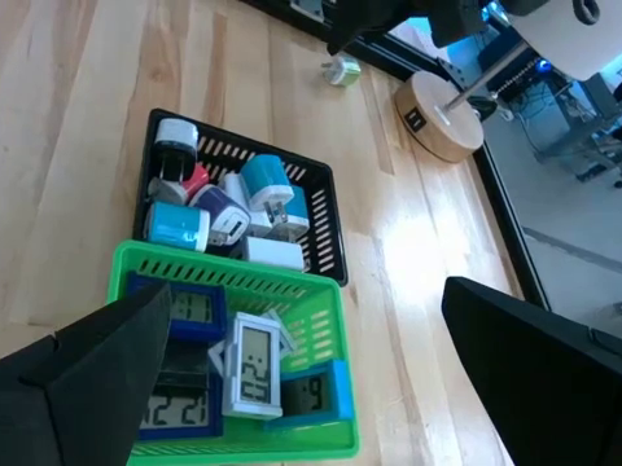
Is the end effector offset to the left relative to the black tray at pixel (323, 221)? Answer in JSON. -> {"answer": true}
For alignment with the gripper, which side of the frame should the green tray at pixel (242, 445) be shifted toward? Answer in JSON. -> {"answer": "right"}
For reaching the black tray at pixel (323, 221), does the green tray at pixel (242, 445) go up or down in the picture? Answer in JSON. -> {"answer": "up"}
